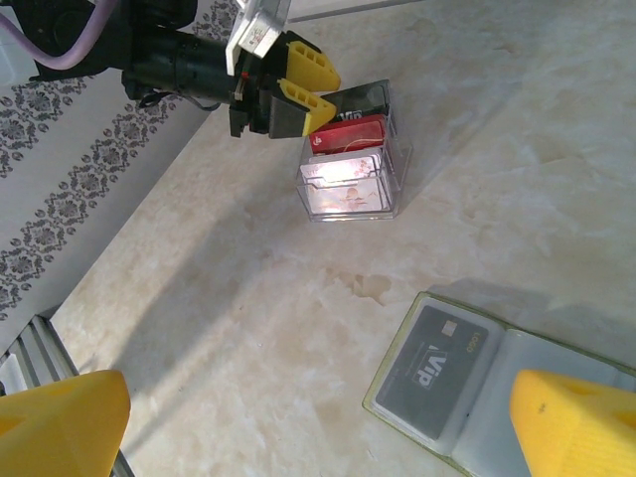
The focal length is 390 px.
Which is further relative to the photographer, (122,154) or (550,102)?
(122,154)

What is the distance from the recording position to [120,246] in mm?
657

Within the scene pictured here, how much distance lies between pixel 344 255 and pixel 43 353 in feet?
1.730

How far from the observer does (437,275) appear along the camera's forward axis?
0.334 meters

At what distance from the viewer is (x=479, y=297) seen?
0.306 meters

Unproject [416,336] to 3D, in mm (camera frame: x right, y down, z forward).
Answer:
(77, 73, 305)

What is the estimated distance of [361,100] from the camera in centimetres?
40.5

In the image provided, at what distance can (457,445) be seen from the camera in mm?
253

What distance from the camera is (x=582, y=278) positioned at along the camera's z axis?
27.5 centimetres

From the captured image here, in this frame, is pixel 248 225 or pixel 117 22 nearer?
pixel 117 22

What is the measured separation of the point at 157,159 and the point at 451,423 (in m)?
0.709

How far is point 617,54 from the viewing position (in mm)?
354

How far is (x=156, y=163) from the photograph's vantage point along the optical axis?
0.767 m

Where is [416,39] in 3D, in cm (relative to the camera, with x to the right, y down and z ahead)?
(13.4, -27.6, 52.7)

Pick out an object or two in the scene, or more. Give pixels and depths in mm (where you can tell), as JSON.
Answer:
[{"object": "clear box", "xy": [350, 164]}, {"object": "grey VIP credit card", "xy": [433, 371], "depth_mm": 284}, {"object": "card holder", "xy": [486, 407], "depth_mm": 255}]

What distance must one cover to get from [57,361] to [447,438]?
0.571 m

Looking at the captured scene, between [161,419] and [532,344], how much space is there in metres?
0.363

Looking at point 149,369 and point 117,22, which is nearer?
point 117,22
